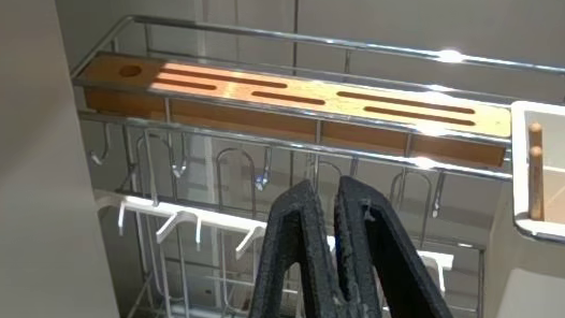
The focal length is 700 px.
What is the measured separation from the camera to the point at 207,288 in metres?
0.952

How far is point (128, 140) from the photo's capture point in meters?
0.685

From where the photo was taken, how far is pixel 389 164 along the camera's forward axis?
0.623 m

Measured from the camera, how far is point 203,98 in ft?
2.047

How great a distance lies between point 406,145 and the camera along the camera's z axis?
0.594 meters

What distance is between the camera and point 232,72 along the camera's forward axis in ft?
2.172

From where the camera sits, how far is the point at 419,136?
0.594 meters

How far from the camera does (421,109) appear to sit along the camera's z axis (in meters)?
0.610

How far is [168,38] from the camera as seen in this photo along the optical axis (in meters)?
0.794
